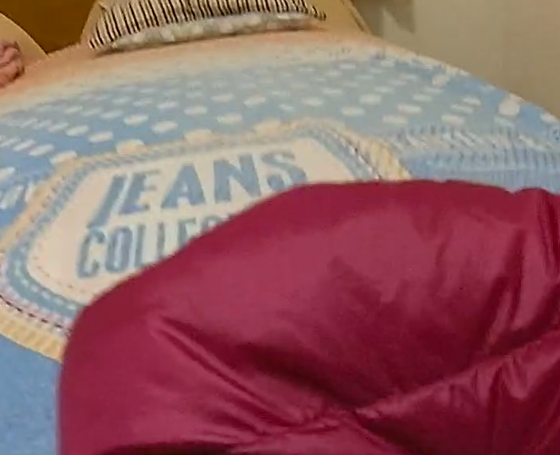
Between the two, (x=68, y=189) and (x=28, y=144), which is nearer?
(x=68, y=189)

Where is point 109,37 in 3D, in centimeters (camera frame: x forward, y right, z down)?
(117.0, -42.7, -52.4)

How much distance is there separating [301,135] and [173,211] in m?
0.181

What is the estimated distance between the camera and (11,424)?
0.194 m

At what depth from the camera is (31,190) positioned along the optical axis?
43.2cm

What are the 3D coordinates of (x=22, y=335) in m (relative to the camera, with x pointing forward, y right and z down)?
(0.252, -0.150, 0.057)

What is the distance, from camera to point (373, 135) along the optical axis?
19.46 inches

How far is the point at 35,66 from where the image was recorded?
50.00 inches

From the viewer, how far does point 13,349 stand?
241 mm

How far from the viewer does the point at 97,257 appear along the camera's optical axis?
1.044 feet

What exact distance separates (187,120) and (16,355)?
0.385 m

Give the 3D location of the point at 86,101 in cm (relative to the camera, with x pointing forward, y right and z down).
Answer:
(72.2, -29.8, -21.4)

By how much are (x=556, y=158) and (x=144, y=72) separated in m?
0.727

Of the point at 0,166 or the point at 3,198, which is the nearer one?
the point at 3,198

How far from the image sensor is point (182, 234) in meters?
0.337

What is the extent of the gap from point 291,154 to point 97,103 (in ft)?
1.313

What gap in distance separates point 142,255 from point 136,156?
19.0cm

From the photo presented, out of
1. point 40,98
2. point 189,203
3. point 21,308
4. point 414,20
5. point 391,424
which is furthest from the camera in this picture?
point 414,20

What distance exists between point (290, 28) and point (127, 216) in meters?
1.015

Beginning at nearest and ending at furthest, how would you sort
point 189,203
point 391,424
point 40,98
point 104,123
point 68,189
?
point 391,424 → point 189,203 → point 68,189 → point 104,123 → point 40,98

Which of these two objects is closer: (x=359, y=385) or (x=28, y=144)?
(x=359, y=385)

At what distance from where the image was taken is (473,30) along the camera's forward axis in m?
1.712

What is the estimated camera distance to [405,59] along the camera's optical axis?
86.0 centimetres
